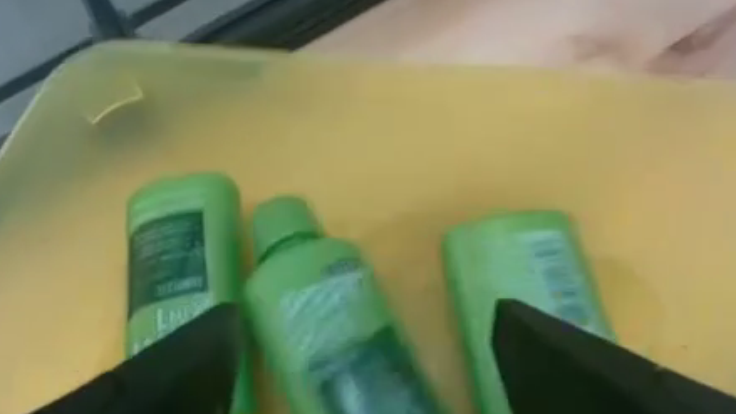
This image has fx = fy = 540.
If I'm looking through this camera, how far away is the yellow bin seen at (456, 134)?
About 20.9 cm.
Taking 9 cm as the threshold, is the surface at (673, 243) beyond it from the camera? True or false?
True.
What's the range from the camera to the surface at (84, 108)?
22.7 cm or so.
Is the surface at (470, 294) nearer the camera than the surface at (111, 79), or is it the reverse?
The surface at (470, 294), by the look of it.
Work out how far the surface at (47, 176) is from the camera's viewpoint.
The camera is 21.8 cm from the surface at (47, 176).
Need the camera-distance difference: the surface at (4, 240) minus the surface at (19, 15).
My estimate is -161.0 cm.
